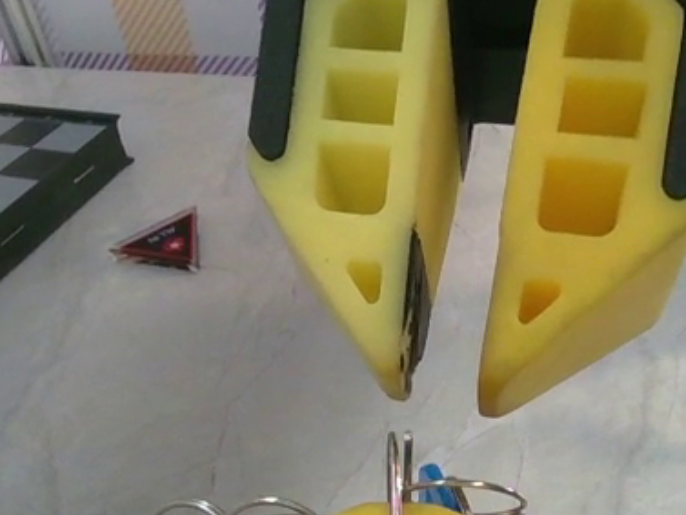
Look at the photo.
Guess how far point (x=40, y=448) is from the lens. (in millimetres)
about 376 mm
Guess how far point (x=80, y=93) is from the lens. (in millimetres)
about 734 mm
Guess how far point (x=679, y=403) is from the lens. (in millimetres)
about 348 mm
